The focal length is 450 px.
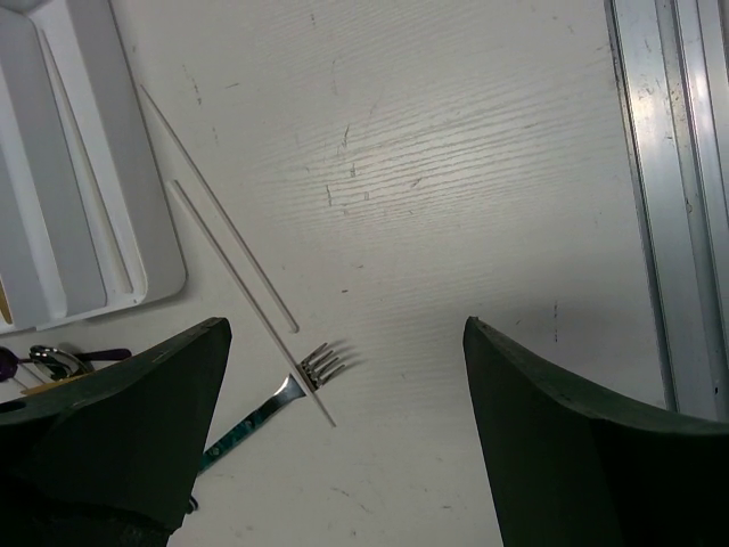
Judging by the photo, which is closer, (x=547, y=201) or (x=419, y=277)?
(x=547, y=201)

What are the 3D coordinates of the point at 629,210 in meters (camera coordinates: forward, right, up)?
(0.258, 0.155, 0.041)

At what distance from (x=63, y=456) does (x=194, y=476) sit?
0.189 ft

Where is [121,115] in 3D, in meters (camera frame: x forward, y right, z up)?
(0.339, -0.187, 0.126)

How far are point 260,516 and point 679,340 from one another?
1.147 ft

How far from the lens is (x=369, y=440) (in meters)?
0.338

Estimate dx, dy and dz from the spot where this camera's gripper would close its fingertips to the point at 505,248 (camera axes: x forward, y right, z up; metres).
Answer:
(0.135, 0.096, 0.037)

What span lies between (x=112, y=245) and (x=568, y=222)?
364 millimetres

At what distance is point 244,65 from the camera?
1.062ft

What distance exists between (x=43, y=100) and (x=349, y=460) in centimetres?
39.3

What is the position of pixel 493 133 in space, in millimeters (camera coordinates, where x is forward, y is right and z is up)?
(276, 80, 91)

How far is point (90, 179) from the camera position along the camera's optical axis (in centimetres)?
38.2

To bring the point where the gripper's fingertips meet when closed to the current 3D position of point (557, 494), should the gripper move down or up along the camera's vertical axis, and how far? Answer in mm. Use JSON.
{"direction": "down", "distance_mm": 22}

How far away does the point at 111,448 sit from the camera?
0.081 m

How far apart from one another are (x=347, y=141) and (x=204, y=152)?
12.0 cm

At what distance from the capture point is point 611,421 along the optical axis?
6.9cm

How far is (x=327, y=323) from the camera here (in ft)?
1.096

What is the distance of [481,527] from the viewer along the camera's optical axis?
319 millimetres

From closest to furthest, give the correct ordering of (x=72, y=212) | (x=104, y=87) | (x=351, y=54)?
(x=351, y=54), (x=104, y=87), (x=72, y=212)

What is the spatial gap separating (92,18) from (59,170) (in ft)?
0.409

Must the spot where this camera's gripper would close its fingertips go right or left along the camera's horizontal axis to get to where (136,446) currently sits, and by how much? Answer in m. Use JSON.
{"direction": "left", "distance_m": 0.040}

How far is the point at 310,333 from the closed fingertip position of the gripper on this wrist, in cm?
19.5

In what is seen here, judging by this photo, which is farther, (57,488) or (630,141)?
(630,141)

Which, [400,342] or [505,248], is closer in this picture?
[505,248]

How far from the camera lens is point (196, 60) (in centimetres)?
33.6

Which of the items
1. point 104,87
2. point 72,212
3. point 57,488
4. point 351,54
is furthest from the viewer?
point 72,212

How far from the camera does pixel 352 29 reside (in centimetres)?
29.4
